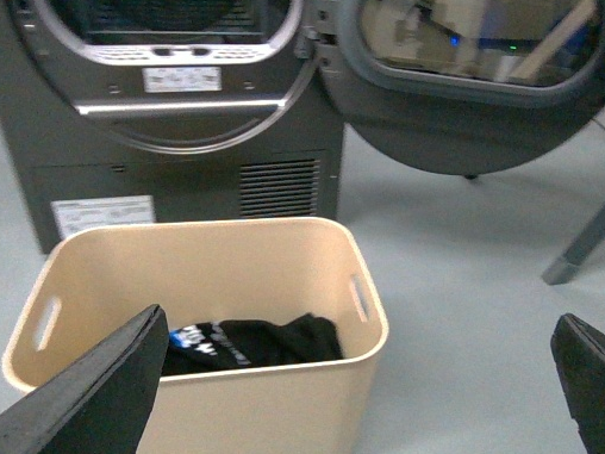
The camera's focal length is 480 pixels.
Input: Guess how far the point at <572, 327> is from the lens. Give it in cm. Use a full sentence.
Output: Looking through the camera, the point at <572, 327> is about 9.2 cm away.
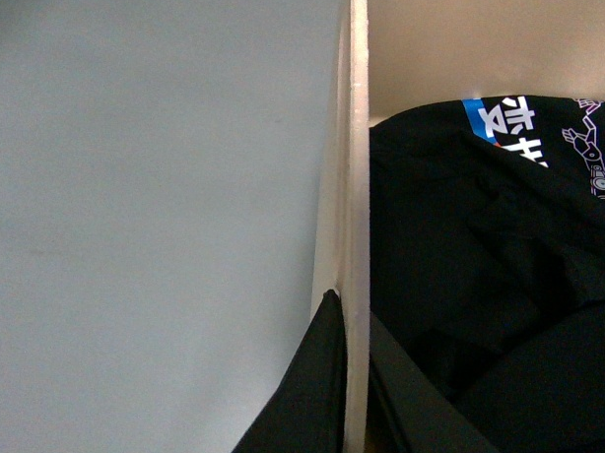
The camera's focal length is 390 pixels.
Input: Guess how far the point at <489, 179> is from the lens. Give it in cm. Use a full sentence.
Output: Looking through the camera, the point at <489, 179> is about 26.3 cm away.
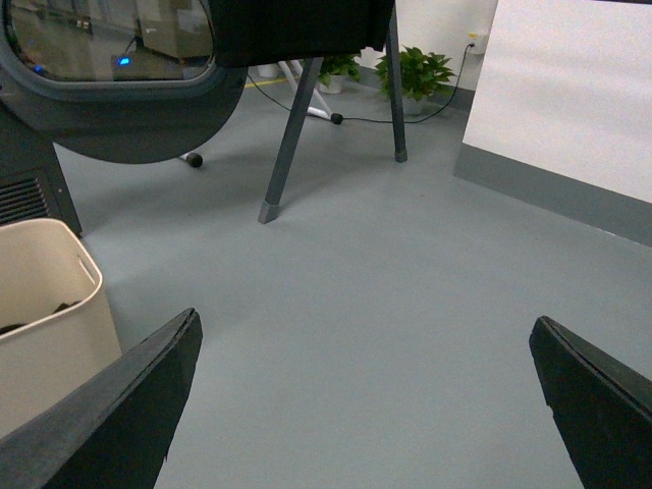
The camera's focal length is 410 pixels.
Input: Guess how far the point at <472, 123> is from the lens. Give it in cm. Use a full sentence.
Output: Looking through the camera, the point at <472, 123> is about 116.6 cm away.
